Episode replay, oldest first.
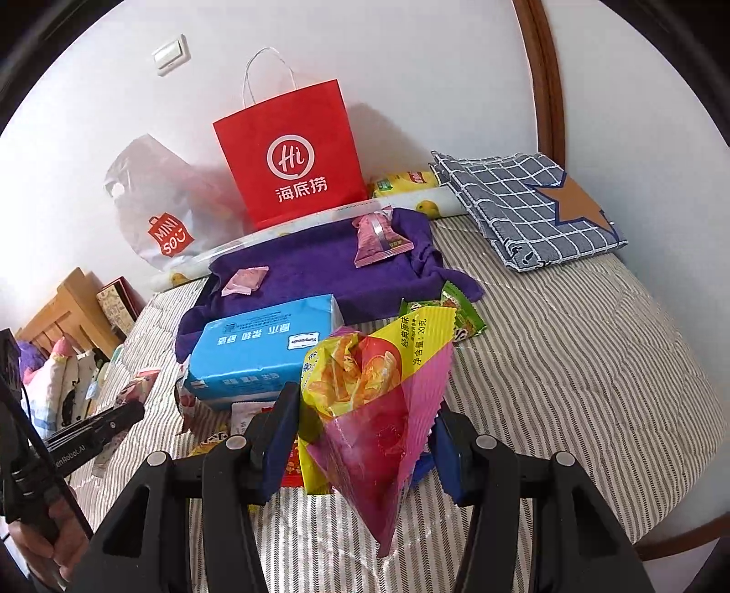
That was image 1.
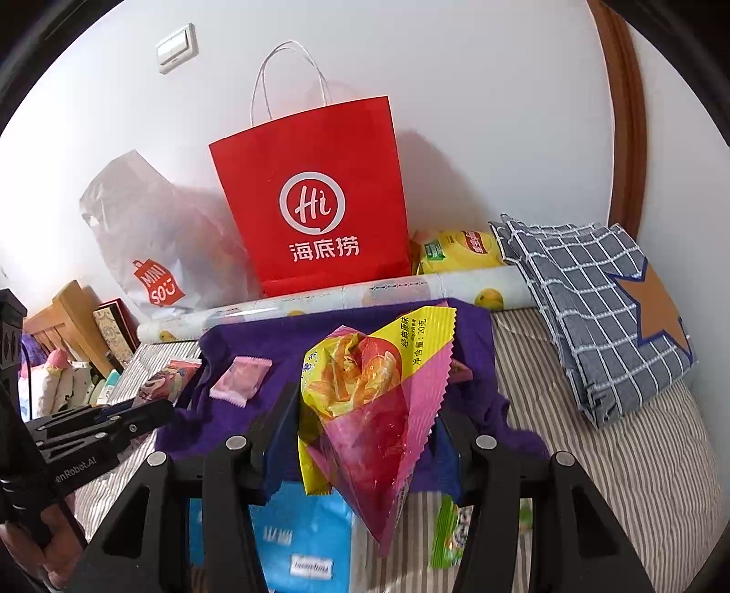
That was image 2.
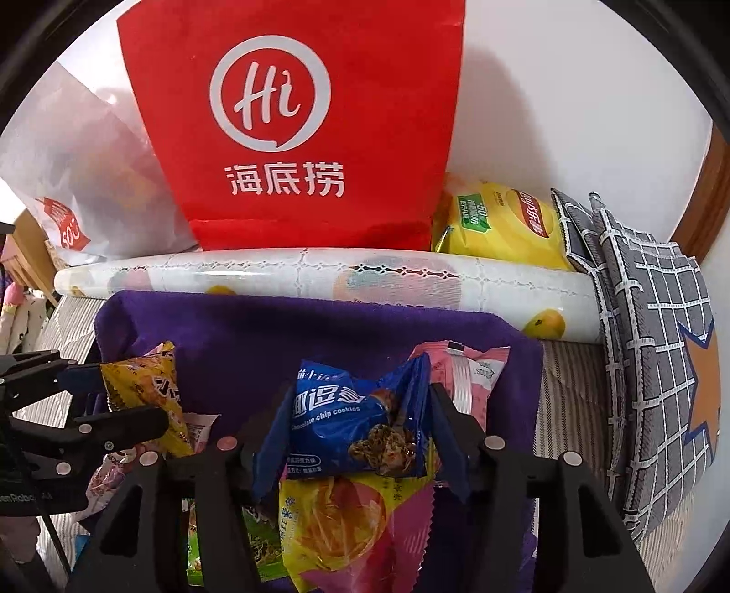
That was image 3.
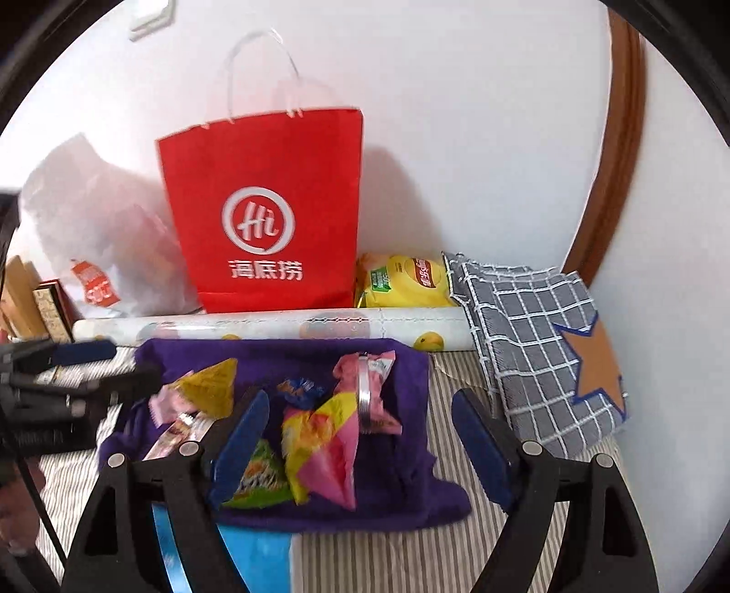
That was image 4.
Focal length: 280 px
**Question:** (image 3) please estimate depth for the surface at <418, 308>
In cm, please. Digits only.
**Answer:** 17.6

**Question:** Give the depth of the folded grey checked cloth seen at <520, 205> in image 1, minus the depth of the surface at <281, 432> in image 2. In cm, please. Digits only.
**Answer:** 29.1

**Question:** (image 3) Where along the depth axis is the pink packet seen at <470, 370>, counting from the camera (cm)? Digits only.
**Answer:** 12.8

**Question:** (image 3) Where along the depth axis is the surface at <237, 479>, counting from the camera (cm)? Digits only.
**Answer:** 6.3

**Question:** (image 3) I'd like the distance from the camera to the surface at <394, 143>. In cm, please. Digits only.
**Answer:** 14.4

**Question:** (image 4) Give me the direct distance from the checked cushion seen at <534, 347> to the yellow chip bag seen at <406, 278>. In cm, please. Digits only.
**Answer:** 20.7

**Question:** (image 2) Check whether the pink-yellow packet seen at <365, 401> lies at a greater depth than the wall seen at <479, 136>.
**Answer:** No.

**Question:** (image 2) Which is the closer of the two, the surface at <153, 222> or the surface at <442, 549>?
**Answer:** surface at <442, 549>

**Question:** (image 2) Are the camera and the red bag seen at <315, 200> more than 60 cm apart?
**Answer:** No.

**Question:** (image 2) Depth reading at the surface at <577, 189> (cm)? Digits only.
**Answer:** 37.0

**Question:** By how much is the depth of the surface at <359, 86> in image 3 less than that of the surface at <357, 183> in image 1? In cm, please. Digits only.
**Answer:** 34.0

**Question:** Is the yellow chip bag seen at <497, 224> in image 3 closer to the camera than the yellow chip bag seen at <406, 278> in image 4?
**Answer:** Yes.

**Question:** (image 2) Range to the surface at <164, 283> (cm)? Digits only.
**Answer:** 36.5

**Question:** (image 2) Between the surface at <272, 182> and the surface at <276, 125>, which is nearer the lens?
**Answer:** surface at <276, 125>

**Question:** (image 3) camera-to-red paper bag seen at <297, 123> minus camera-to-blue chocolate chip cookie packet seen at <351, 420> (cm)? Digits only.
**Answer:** 4.0

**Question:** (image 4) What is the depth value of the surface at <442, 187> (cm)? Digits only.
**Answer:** 38.8

